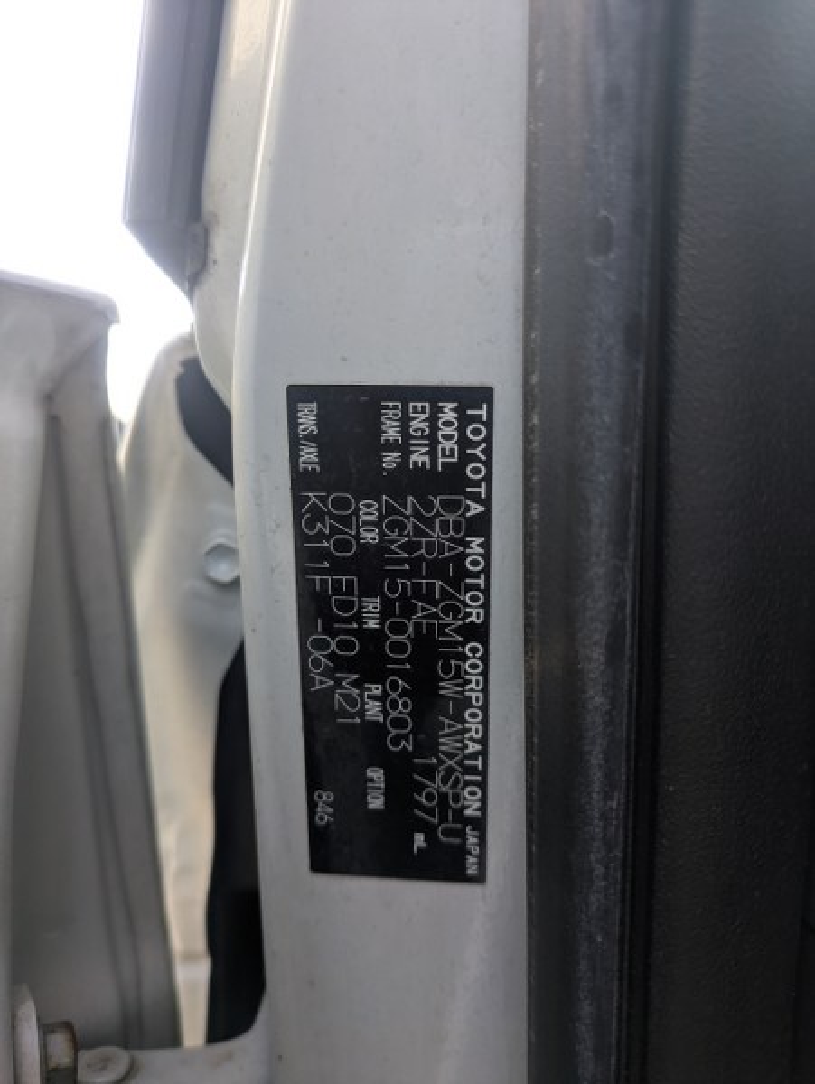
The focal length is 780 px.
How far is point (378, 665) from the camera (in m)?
0.162
